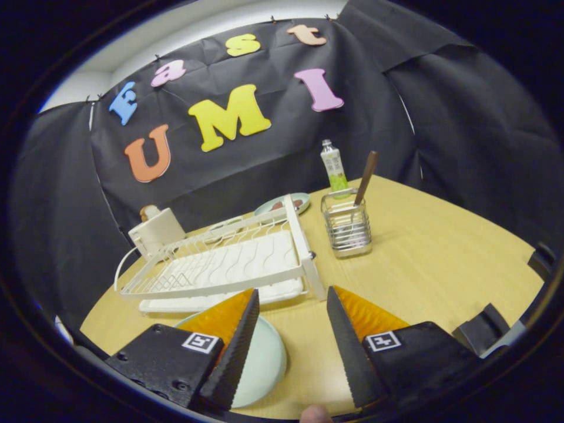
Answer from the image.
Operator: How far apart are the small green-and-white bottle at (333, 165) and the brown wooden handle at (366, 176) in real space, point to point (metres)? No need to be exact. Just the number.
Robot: 0.30
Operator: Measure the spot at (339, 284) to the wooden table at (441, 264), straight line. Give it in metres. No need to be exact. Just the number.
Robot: 0.14
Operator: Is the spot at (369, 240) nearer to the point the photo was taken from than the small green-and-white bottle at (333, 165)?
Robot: yes
